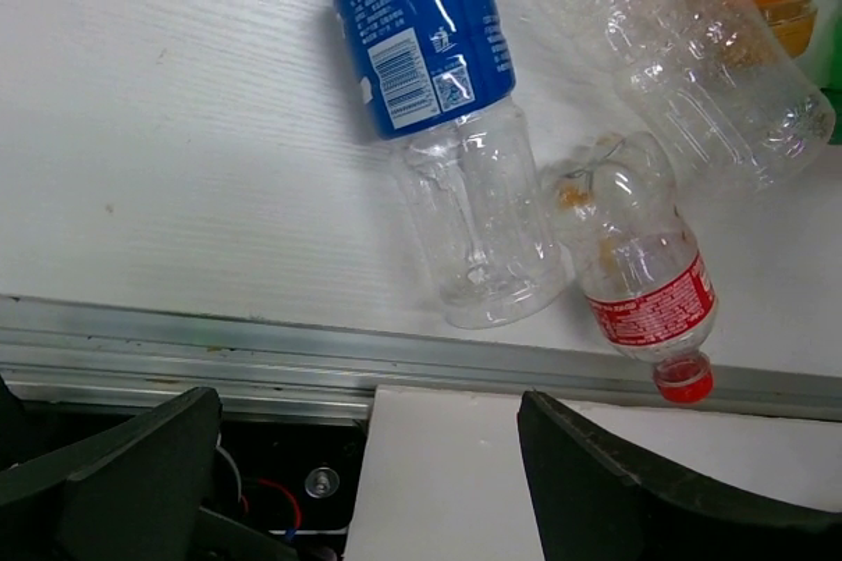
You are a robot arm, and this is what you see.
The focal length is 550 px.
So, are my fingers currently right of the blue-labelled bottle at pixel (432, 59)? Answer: nope
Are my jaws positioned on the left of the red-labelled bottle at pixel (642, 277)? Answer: yep
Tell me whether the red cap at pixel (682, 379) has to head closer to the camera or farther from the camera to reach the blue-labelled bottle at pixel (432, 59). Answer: closer
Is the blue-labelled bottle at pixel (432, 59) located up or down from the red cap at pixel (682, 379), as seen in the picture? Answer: up
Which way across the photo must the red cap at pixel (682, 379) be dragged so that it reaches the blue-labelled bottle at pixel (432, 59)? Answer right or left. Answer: left
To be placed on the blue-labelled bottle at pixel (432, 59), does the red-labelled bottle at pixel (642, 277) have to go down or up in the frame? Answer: up
